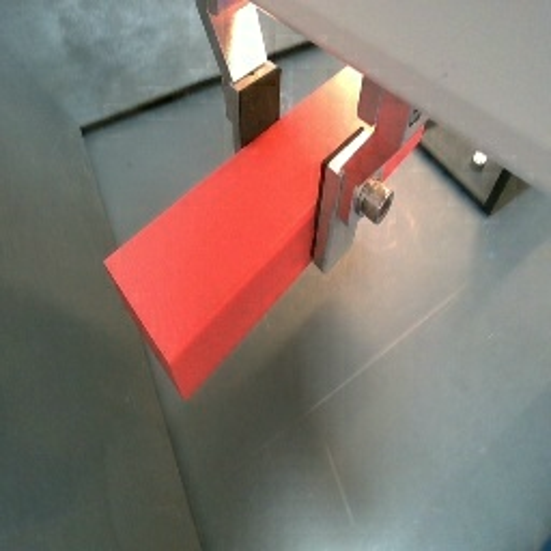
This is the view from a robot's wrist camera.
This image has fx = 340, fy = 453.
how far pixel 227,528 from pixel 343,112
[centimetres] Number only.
15.1
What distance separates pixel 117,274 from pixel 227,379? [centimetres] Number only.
10.0
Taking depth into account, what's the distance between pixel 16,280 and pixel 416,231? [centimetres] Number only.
24.3
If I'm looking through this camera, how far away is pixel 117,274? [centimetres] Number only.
10.5
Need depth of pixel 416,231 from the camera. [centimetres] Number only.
24.5
